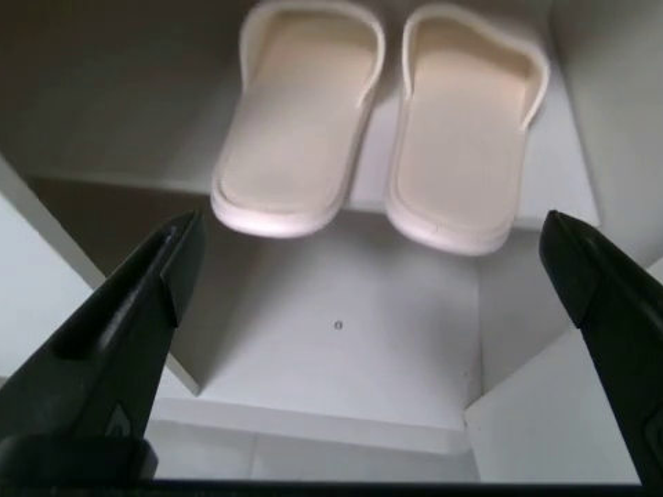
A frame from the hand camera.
1. Please determine whether the point at (449,231) is closer to the camera than the point at (365,33).
Yes
2. Who is nearer to the camera, the point at (238,359) or the point at (347,82)?
The point at (347,82)
3. Depth estimate for the point at (350,37), please. (Unit: cm)
Roughly 27.2 centimeters
4. Please verify whether the lens is less than 10 centimeters from the point at (116,171).
No
5. From the camera, how far is the point at (315,163) (cm)?
Roughly 23.8 centimeters
6. The point at (238,359) and the point at (116,171): distance (cm)?
Roughly 22.0 centimeters
7. What distance separates the point at (365,33) from the point at (449,231) (cm)?
Roughly 13.4 centimeters
